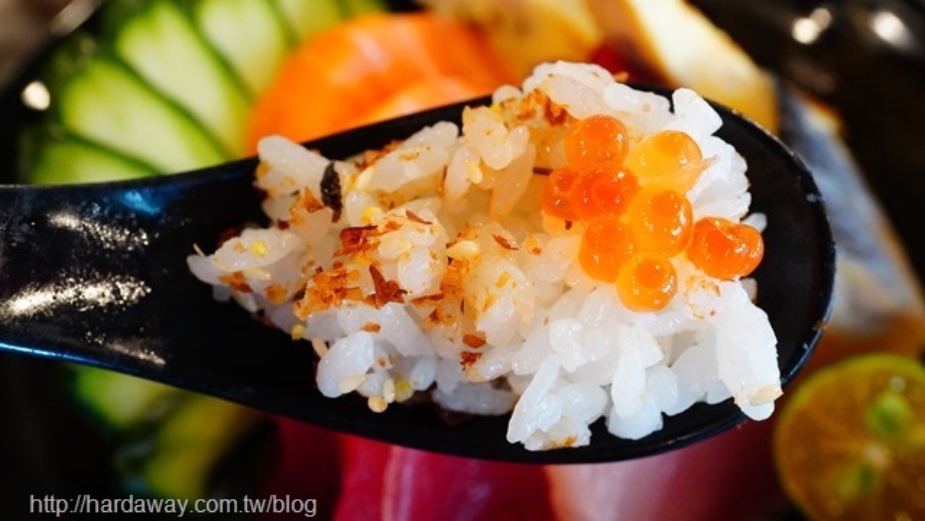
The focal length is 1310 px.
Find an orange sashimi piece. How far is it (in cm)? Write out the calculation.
Pixel: (372, 74)
Opposite edges: (256, 106), (484, 42)
Size in pixels = sqrt((484 - 256)^2 + (106 - 42)^2) = 237 px
True size: about 3.7 cm
Distance = focal length * true size / size in pixels = 1310 * 3.7 / 237 = 20.5 cm
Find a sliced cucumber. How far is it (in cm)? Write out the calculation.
Pixel: (132, 119)
Opposite edges: (65, 84), (216, 162)
Size in pixels = sqrt((216 - 65)^2 + (162 - 84)^2) = 170 px
True size: about 2.5 cm
Distance = focal length * true size / size in pixels = 1310 * 2.5 / 170 = 19.3 cm
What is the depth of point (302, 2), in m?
0.214
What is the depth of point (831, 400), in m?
0.184
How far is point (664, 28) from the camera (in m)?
0.197
